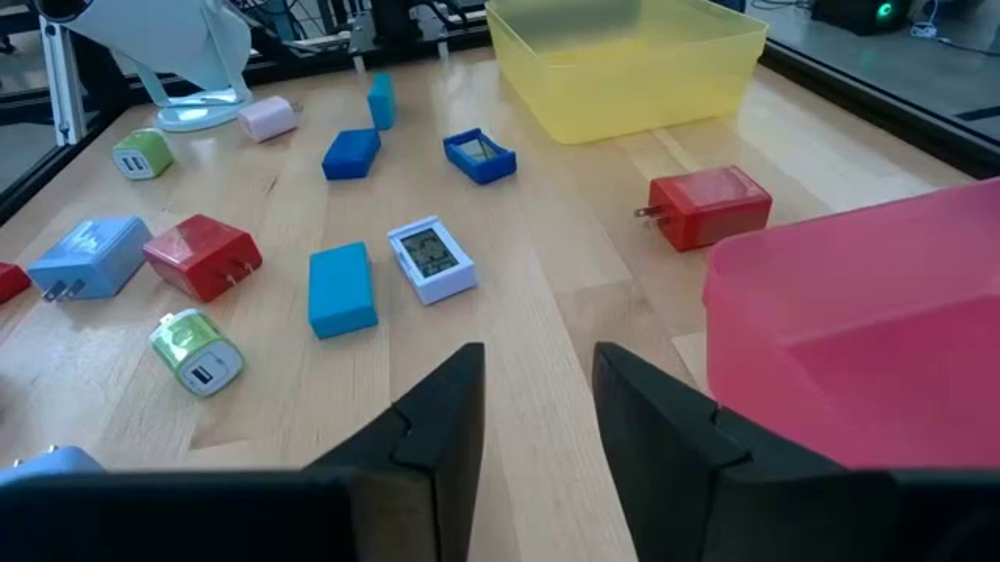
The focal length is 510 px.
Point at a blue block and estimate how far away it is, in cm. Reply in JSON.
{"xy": [341, 302], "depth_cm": 27.7}
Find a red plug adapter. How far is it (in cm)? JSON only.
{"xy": [203, 255], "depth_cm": 30.7}
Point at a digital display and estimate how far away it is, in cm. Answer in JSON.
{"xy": [425, 247], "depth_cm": 30.9}
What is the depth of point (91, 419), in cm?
25.5
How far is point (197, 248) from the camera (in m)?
0.312
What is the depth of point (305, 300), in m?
0.308
